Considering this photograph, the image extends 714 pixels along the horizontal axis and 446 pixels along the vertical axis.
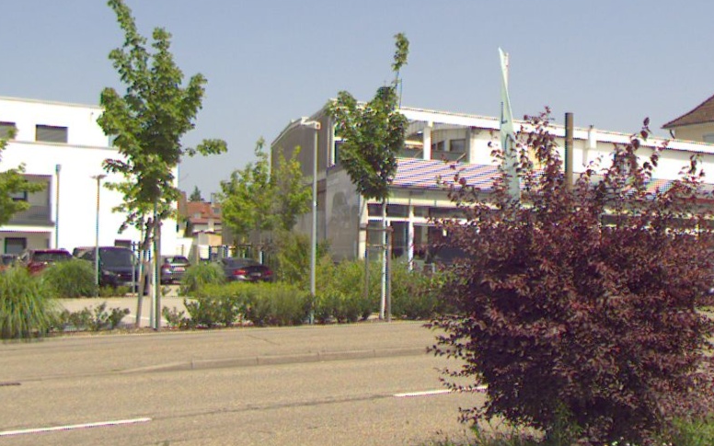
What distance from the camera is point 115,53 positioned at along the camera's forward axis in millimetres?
15901

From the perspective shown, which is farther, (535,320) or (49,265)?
(49,265)

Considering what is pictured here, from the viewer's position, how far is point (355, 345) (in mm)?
13875

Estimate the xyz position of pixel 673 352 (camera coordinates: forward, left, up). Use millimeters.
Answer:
(5240, -1836, -721)

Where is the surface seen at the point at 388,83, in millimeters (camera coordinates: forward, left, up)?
(19288, -678, 2861)

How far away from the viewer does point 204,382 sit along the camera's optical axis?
1040 centimetres

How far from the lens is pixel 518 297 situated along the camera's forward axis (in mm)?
5026

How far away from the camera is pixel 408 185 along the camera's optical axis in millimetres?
30026

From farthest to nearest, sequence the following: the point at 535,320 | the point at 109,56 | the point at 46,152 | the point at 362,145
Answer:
the point at 46,152, the point at 362,145, the point at 109,56, the point at 535,320

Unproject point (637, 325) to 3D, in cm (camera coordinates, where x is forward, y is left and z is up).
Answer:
(508, -158, -55)

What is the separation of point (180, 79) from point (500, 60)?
9.18 meters

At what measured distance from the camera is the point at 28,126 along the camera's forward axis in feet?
159

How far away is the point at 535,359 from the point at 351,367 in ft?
23.0

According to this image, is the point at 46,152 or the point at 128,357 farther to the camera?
the point at 46,152

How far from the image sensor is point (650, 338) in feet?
16.7

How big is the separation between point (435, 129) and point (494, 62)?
18770 millimetres

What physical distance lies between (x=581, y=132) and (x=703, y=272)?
37.3 meters

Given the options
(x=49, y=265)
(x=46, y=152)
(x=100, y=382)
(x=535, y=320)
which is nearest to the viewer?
(x=535, y=320)

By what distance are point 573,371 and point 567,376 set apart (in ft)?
0.30

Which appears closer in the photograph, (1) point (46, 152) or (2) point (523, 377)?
(2) point (523, 377)

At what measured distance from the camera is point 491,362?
5.12 metres

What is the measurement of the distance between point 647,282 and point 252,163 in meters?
34.2

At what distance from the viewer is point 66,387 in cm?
978
